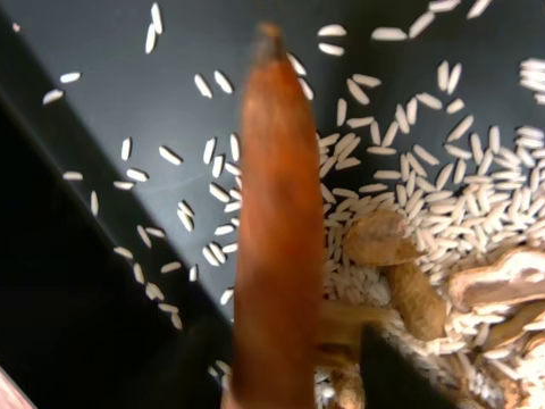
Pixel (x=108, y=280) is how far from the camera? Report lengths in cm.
approx. 11.7 cm
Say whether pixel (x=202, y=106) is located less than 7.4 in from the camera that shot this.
yes
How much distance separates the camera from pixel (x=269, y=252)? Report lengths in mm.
approx. 79 mm
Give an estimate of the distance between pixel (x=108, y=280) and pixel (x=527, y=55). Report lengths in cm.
approx. 12.7 cm
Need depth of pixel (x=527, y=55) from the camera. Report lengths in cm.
approx. 7.9 cm
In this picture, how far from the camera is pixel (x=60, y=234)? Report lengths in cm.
approx. 11.4 cm
